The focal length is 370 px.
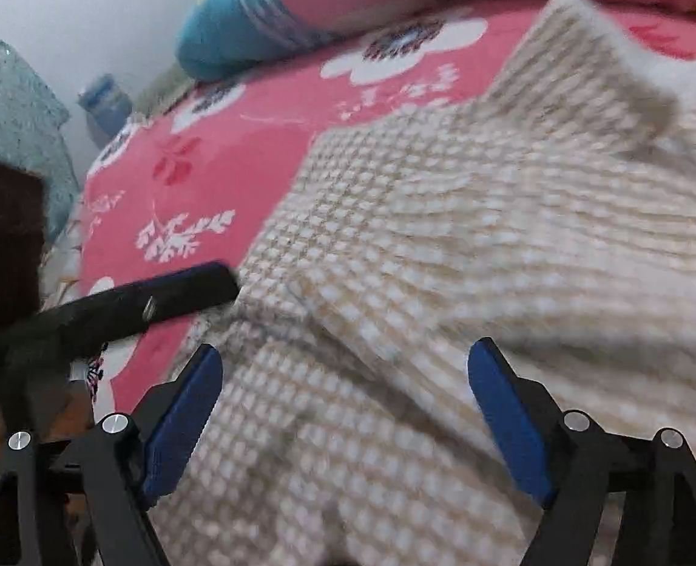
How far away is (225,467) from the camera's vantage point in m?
0.194

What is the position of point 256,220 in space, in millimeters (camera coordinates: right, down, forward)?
(-81, -55, 321)

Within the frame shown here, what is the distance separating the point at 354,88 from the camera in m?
0.418

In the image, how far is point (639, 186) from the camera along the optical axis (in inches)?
6.19

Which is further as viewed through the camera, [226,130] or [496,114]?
[226,130]

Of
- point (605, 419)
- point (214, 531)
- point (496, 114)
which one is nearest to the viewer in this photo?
point (605, 419)

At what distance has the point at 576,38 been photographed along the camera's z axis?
0.183m

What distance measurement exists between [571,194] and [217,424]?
24.9cm

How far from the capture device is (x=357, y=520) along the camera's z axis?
144 mm

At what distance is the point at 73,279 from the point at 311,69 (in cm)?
55.8

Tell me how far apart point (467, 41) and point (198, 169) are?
1.281ft

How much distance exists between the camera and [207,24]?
0.587 m

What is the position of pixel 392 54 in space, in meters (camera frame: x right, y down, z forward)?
(0.061, -0.305, 0.435)

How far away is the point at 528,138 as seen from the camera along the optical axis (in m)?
0.215

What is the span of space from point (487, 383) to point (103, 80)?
2.240 m

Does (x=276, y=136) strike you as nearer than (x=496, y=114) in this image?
No

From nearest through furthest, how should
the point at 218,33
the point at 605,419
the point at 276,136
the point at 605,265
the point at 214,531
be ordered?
1. the point at 605,419
2. the point at 605,265
3. the point at 214,531
4. the point at 276,136
5. the point at 218,33

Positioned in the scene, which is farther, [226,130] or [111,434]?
[226,130]

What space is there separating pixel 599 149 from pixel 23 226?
0.330m

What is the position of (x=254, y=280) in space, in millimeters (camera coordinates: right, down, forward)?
(-65, -1, 257)

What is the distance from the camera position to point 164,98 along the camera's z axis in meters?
0.831

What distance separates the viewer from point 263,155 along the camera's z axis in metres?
0.396

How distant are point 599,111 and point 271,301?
0.836 ft
